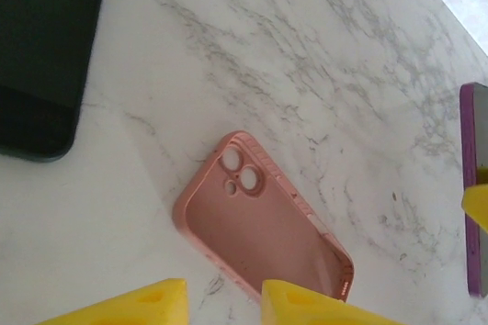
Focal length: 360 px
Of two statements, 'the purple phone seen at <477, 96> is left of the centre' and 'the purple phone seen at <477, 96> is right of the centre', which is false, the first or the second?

the first

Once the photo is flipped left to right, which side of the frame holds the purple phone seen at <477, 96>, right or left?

left

